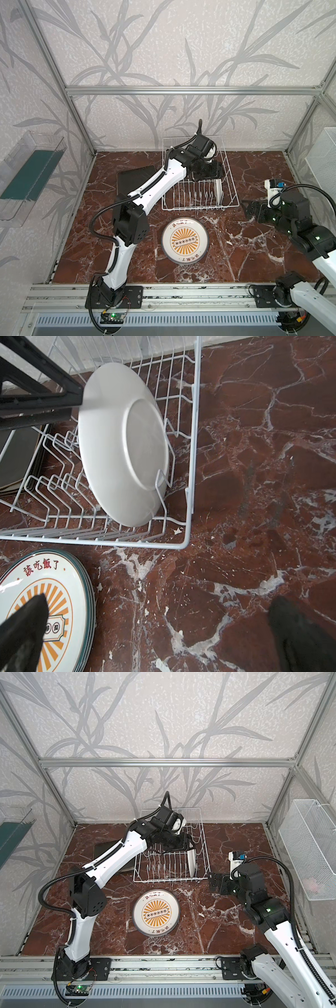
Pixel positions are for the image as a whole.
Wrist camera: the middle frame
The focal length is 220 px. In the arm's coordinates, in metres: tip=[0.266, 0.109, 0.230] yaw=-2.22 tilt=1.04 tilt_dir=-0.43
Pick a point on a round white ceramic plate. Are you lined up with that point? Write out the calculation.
Round white ceramic plate: at (120, 450)
Spot straight below the gripper: (215, 614)
Error right in the picture ≈ -0.066 m
Error up in the picture ≈ 0.148 m
Picture right, in the arm's axes = (cos(yaw), sin(yaw)) = (cos(-2.22), sin(-2.22)) = (-0.605, -0.797)
Picture up, in the arm's axes = (-sin(yaw), cos(yaw)) = (0.797, -0.605)
Move = error right · picture right + error up · picture up = -0.066 · (-0.605, -0.797) + 0.148 · (0.797, -0.605) = (0.158, -0.037) m
New position = tip + move = (0.266, 0.109) + (0.158, -0.037) = (0.424, 0.072) m
Distance to move = √(0.158² + (-0.037)²) = 0.162 m
Lined up (within 0.02 m)? 0.162 ≥ 0.02, so no
